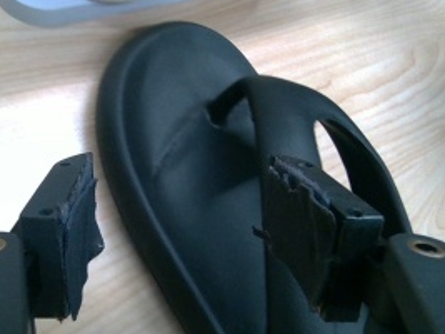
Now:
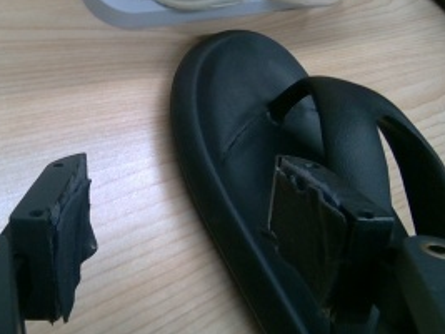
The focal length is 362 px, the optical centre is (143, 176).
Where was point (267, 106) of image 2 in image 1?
[207, 107]
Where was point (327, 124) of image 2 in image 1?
[262, 135]
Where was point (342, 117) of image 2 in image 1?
[278, 127]
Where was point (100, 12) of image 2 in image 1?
[14, 10]
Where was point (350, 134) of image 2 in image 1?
[286, 146]
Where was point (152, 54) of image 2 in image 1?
[78, 54]
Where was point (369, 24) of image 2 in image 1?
[326, 0]
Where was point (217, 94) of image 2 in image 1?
[148, 100]
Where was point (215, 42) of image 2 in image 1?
[147, 39]
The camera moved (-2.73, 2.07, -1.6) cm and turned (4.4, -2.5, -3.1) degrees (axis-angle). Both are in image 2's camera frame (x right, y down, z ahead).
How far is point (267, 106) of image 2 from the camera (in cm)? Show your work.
Same point in image 1: (207, 107)
Lens distortion: small
With the camera's turn undone = (207, 107) rotated by (-4.4, 2.5, 3.1) degrees = (226, 139)
Disparity in x = 226 - 267 = -41 px
Pixels from centre = 226 - 143 = 83 px
Depth = (focal length × move right - pixels from centre × move ahead) / disparity = (362 × (-2.73) - 83 × (-1.6)) / (-41) = (-988.26 - (-132.8)) / (-41) = -855.46 / (-41) = 20.9 cm
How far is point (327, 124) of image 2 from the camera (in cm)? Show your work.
Same point in image 1: (262, 135)
Lens distortion: small
With the camera's turn undone = (262, 135) rotated by (-4.4, 2.5, 3.1) degrees = (280, 170)
Disparity in x = 280 - 327 = -47 px
Pixels from centre = 280 - 143 = 137 px
Depth = (focal length × move right - pixels from centre × move ahead) / disparity = (362 × (-2.73) - 137 × (-1.6)) / (-47) = (-988.26 - (-219.2)) / (-47) = -769.06 / (-47) = 16.4 cm
